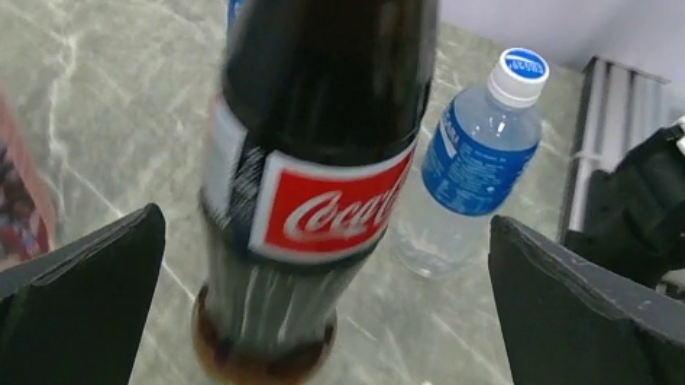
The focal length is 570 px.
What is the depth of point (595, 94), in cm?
64.3
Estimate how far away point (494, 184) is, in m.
0.36
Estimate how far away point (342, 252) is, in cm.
16.3
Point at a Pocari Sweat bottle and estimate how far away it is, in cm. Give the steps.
Position in the image: (488, 132)
Edges: (433, 139), (514, 184)
Span in pixels = √((514 − 433)² + (184 − 139)²) = 93 px
Real span ≈ 6.0 cm
Depth = focal length × real span ÷ span in pixels = 570 × 6.0 ÷ 93 = 36.8 cm
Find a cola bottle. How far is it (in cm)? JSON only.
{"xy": [317, 104], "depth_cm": 12.7}
